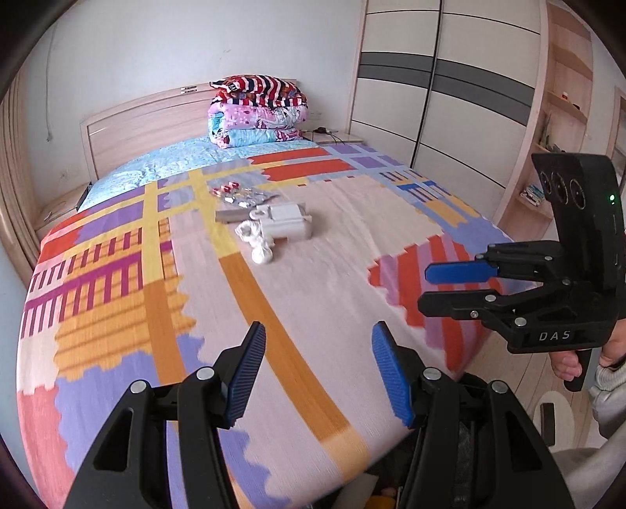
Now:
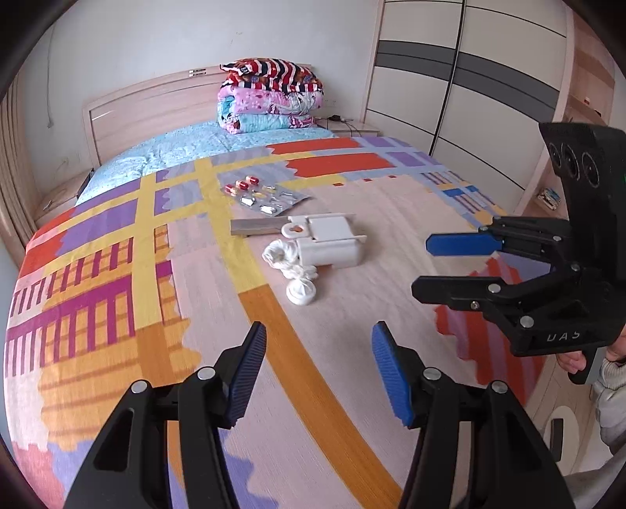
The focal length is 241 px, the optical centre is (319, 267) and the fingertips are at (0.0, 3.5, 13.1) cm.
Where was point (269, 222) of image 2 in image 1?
[244, 212]
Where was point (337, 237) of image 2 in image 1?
[290, 217]
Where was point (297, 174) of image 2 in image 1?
[269, 178]
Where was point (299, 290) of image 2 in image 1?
[259, 252]
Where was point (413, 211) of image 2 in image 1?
[364, 202]
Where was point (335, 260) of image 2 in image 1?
[289, 234]
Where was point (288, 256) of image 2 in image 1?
[254, 231]
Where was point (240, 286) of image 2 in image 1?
[220, 254]
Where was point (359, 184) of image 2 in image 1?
[320, 184]
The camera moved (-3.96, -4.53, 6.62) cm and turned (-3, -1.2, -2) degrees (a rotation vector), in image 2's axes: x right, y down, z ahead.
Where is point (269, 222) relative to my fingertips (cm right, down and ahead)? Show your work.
In image 1: (244, 212)
Lens distortion: too large to triangulate
Depth ≈ 21.6 cm
Right of the camera ≈ -4.6 cm
Down from the camera ≈ -4.2 cm
From the fingertips = (right, down, depth) − fingertips = (-4.6, -4.2, 21.6) − (0.0, 3.5, 13.1) = (-4.6, -7.7, 8.5) cm
Between the fingers? no
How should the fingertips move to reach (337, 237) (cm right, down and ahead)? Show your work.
In image 1: (290, 217)
Lens distortion: small
Corrected for the turn = (290, 217) rotated by (3, 1.2, 2) degrees = (297, 203)
Shift in x = 297 − 337 = -40 px
Pixels from centre = 297 − 319 = -22 px
Depth = (focal length × move right − pixels from centre × move ahead) / shift = (241 × (-3.96) − (-22) × 6.62) / (-40) = (-954.36 − (-145.64)) / (-40) = -808.72 / (-40) = 20.2 cm
Right of the camera = (x − centre x) × depth / focal length = (337 − 319) × 20.2 / 241 = 1.5 cm
Down from the camera = (y − centre y) × depth / focal length = (237 − 267) × 20.2 / 241 = -2.5 cm
From the fingertips = (right, down, depth) − fingertips = (1.5, -2.5, 20.2) − (0.0, 3.5, 13.1) = (1.5, -6.0, 7.1) cm
Between the fingers? no
